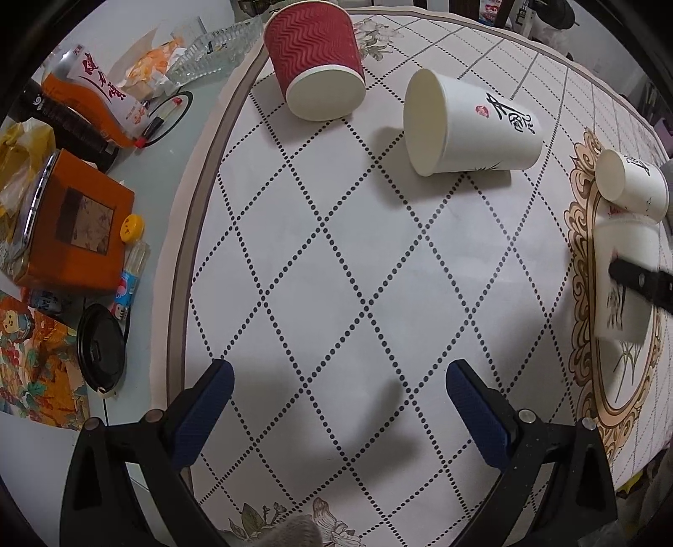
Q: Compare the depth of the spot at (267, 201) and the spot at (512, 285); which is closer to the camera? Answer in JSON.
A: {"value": "spot at (512, 285)"}
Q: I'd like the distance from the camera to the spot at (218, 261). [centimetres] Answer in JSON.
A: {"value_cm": 17.8}
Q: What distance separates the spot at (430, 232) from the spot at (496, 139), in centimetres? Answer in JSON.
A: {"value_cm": 7.7}
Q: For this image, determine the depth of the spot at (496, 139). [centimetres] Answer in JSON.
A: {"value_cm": 11.6}
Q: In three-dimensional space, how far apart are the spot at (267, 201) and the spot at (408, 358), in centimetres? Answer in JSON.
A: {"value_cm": 14.7}
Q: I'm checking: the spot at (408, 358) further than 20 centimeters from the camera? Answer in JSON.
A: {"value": false}
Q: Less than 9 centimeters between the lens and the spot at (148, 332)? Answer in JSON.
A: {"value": false}
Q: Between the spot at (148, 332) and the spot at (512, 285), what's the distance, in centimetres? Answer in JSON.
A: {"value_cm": 29.4}
